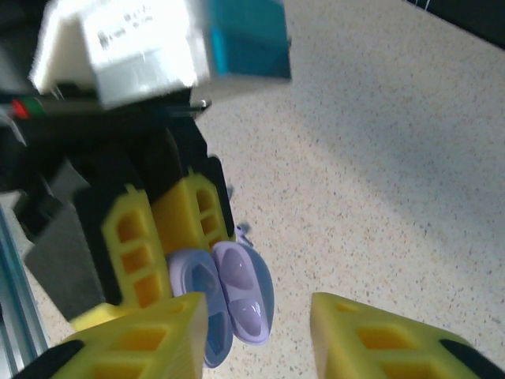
length (the lilac charging case located at (x=245, y=274)) ... 44mm.
the lilac charging case located at (x=245, y=274) depth value ... 124mm.
width across the lilac charging case located at (x=245, y=274) ... 21mm.
